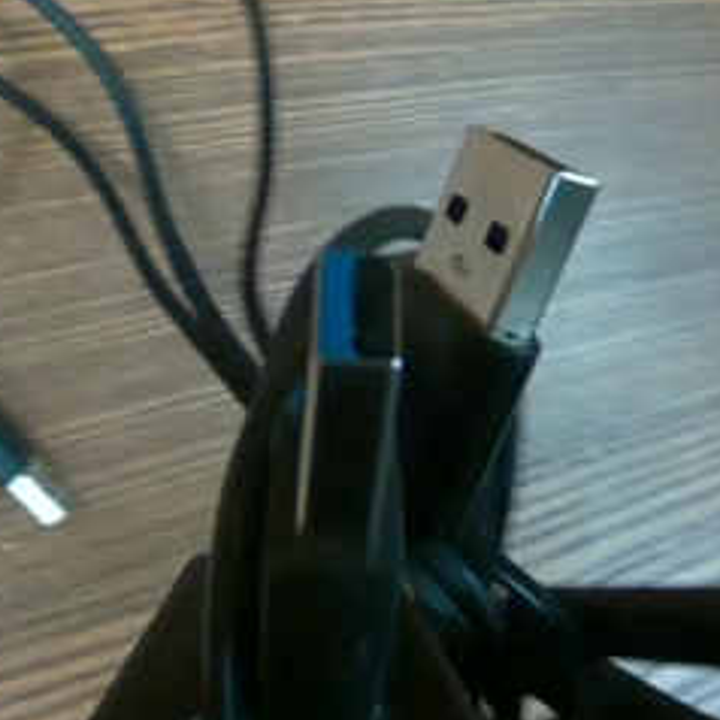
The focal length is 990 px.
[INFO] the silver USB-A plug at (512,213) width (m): 0.02
